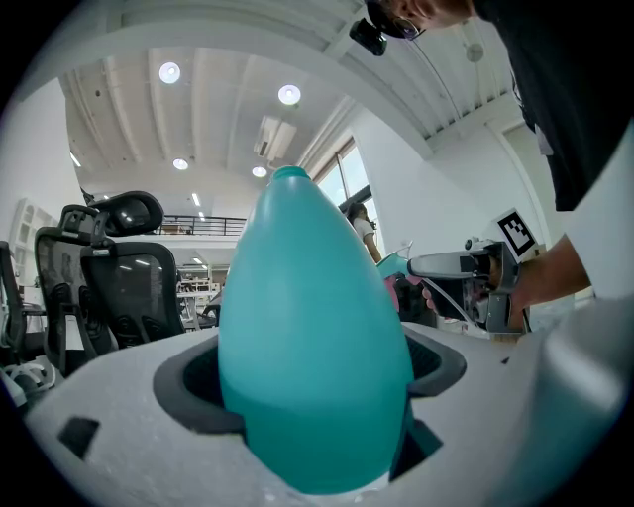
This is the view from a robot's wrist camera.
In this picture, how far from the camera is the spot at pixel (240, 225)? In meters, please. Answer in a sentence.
The camera is separated from the spot at pixel (240, 225) by 5.42 m.
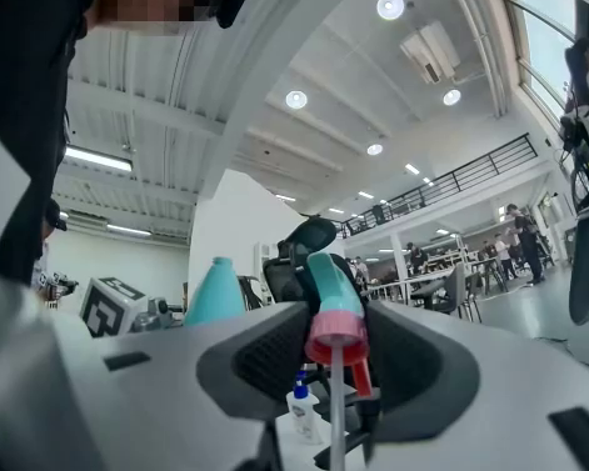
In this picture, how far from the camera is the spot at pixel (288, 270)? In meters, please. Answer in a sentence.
The camera is separated from the spot at pixel (288, 270) by 1.31 m.
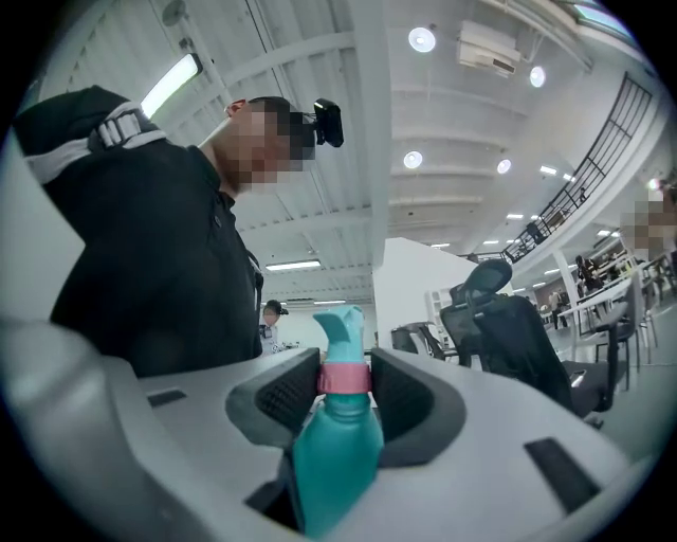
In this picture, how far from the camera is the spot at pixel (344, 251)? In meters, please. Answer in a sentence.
The camera is separated from the spot at pixel (344, 251) by 3.25 m.
